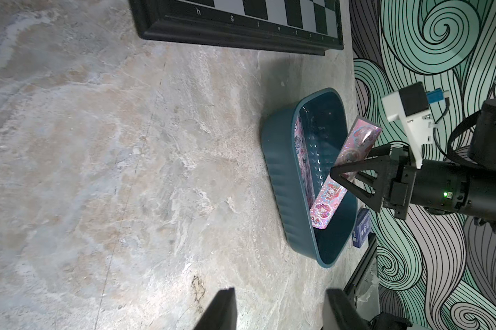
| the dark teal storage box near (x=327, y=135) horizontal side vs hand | Right |
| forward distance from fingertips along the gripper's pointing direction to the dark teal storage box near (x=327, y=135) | 0.34 meters |
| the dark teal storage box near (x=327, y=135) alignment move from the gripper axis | 0.09 meters to the right, 0.06 meters down |
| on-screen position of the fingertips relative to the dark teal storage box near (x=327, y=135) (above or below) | Below |
